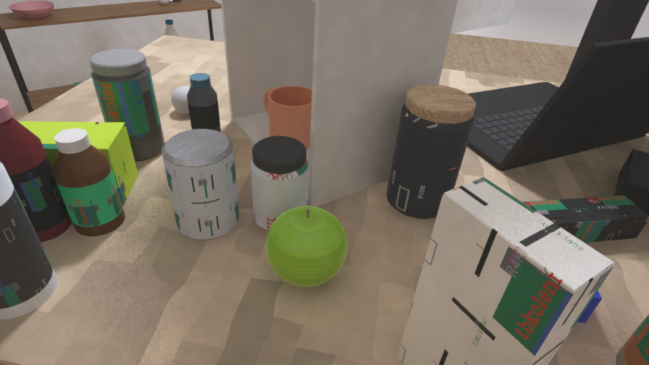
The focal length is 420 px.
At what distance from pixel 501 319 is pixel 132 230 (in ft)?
1.35

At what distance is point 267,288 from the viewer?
1.421ft

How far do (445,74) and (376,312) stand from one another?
69.4 cm

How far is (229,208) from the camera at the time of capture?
475mm

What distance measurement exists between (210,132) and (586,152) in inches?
24.08

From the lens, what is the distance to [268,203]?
0.47 meters

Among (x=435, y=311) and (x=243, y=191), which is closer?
(x=435, y=311)

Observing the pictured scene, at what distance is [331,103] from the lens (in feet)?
1.53

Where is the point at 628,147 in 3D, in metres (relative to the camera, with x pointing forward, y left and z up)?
(0.721, -0.525, 0.061)

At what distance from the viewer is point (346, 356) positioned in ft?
1.23

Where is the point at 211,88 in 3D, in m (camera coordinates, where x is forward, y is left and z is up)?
(0.635, 0.172, 0.143)

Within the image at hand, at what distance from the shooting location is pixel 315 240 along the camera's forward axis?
394mm

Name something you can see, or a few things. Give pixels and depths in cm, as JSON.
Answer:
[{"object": "jar", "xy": [429, 148], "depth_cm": 47.0}, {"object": "laptop", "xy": [572, 114], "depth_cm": 57.2}, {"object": "can", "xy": [202, 182], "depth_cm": 43.3}]

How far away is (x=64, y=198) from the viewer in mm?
454

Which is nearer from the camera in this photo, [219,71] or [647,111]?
[647,111]

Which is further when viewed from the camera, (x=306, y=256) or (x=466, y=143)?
(x=466, y=143)

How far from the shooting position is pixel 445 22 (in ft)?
1.63

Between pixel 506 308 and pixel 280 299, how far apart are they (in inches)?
9.29
